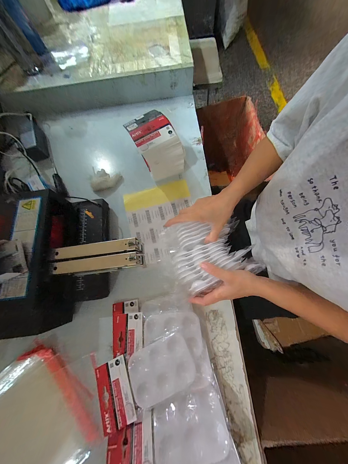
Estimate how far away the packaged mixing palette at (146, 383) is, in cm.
29.6
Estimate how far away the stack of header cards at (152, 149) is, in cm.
43.4
